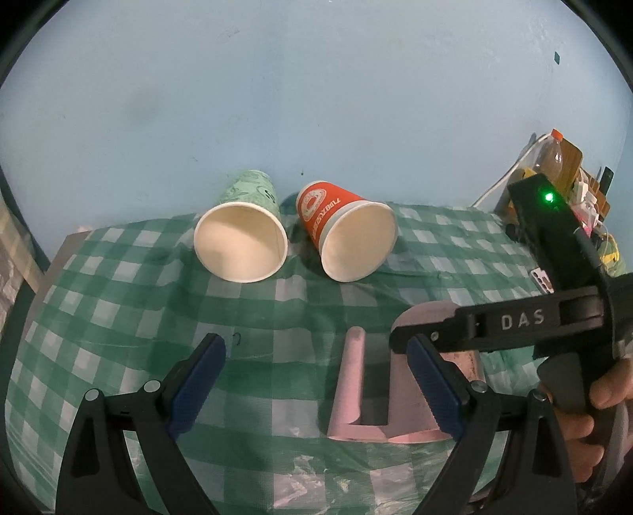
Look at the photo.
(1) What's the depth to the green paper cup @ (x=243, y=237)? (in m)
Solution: 0.246 meters
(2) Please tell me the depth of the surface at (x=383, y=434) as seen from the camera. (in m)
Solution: 0.124 meters
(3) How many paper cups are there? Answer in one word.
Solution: Two
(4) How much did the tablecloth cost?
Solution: The photo can't show what the tablecloth cost.
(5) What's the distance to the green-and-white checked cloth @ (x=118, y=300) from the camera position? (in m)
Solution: 0.194 meters
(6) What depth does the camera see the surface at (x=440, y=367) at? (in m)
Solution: 0.081 meters
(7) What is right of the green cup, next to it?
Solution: The red paper cup
